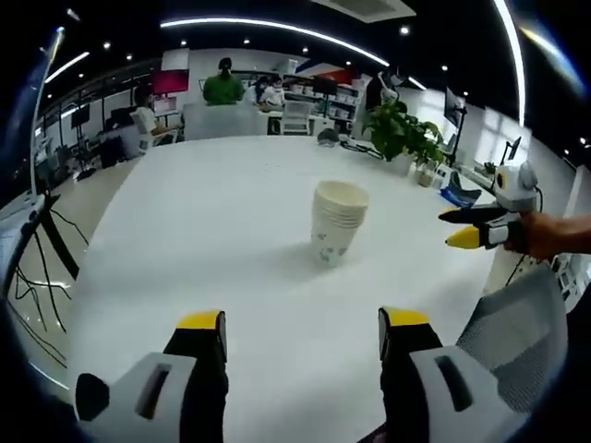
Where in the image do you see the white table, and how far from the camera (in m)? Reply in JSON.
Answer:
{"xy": [185, 240], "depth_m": 0.295}

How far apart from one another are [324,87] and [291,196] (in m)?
4.275

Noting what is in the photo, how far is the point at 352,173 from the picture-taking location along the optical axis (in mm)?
686

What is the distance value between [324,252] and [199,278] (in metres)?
0.186

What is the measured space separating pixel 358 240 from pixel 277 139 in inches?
33.24

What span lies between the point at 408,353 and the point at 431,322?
0.243m

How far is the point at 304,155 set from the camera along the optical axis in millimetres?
786

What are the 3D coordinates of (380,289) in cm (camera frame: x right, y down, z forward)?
(12.3, 10.3, 26.6)

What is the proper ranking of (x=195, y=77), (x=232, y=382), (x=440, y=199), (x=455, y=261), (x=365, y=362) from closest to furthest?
(x=232, y=382) < (x=365, y=362) < (x=455, y=261) < (x=440, y=199) < (x=195, y=77)

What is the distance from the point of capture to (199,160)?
24.53 inches

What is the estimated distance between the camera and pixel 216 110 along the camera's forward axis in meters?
0.900

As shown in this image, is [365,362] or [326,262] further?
[326,262]

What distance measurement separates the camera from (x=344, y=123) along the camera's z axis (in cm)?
496.6

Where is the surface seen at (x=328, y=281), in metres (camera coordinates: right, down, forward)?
(0.041, 0.087, 0.270)

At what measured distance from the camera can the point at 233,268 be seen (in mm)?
267

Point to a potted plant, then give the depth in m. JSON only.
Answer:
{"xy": [399, 131], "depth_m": 0.653}

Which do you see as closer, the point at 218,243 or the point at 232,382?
the point at 232,382

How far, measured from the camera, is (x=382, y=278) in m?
0.284

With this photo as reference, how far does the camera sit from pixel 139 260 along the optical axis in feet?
0.770
